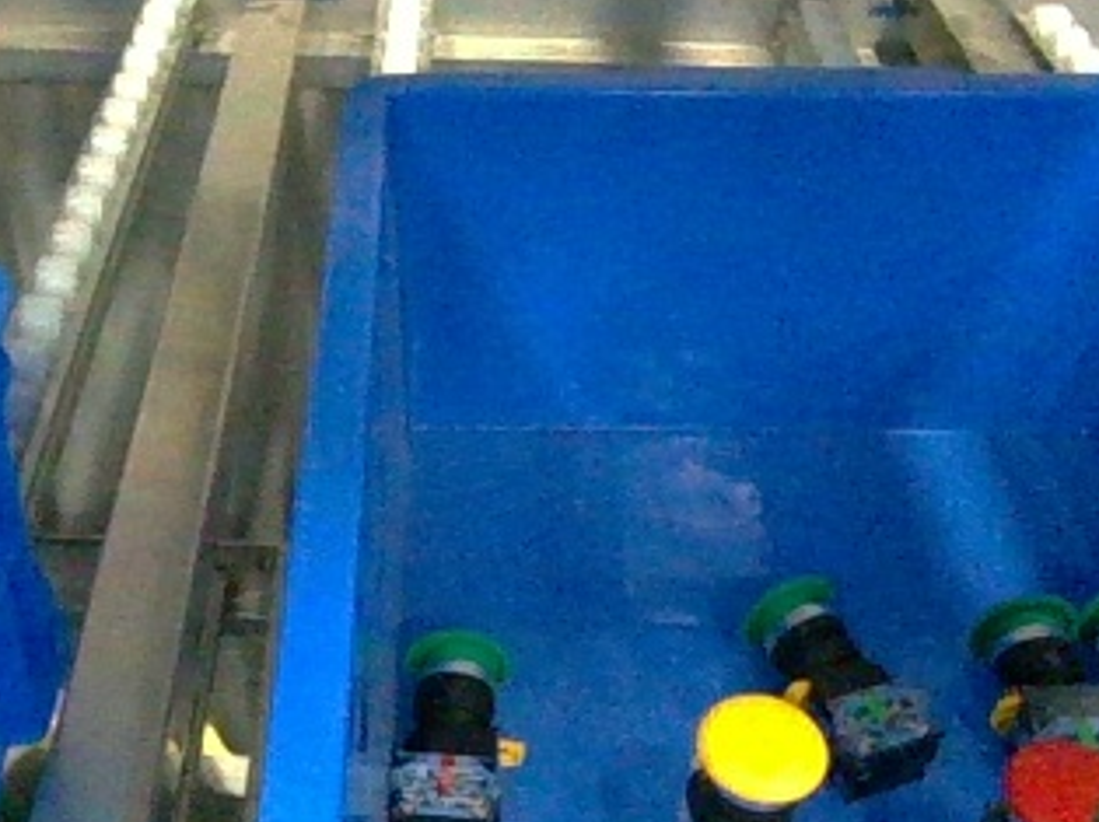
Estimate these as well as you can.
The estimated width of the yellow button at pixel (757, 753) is 1.5 inches.
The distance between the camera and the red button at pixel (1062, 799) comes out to 15.6 inches.
